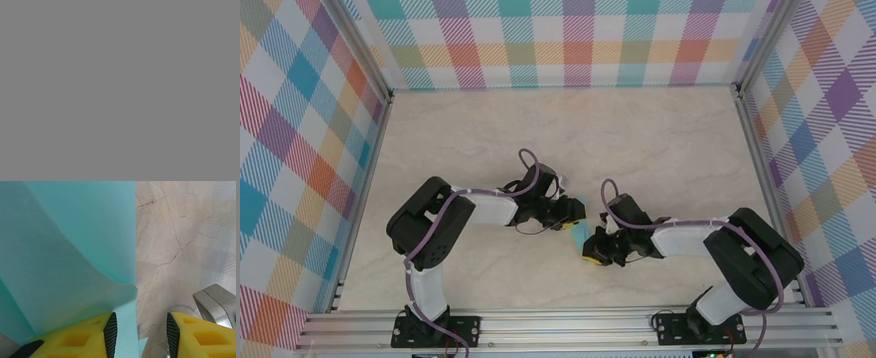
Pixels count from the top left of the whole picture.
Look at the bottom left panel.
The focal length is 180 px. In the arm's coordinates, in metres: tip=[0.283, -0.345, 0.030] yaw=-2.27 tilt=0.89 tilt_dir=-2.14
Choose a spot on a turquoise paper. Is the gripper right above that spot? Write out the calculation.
Turquoise paper: at (67, 236)
Where the gripper would land: (120, 309)
Error right in the picture ≈ -0.027 m
Error up in the picture ≈ 0.049 m
Picture right, in the arm's axes = (cos(yaw), sin(yaw)) = (cos(-2.27), sin(-2.27)) = (-0.644, -0.765)
Picture up, in the arm's axes = (-sin(yaw), cos(yaw)) = (0.765, -0.644)
Move = error right × picture right + error up × picture up = -0.027 × (-0.644, -0.765) + 0.049 × (0.765, -0.644) = (0.055, -0.011) m
New position = tip + move = (0.283, -0.345) + (0.055, -0.011) = (0.338, -0.356) m
Length of the move = √(0.055² + (-0.011)²) = 0.056 m
Lined up (within 0.02 m)? 0.056 ≥ 0.02, so no
